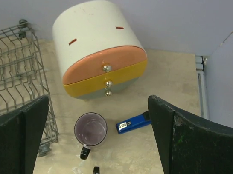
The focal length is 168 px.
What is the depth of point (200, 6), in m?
0.46
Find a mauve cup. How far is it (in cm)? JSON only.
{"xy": [90, 129], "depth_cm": 50.2}
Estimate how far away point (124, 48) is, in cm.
35.6
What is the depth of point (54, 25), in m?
0.45
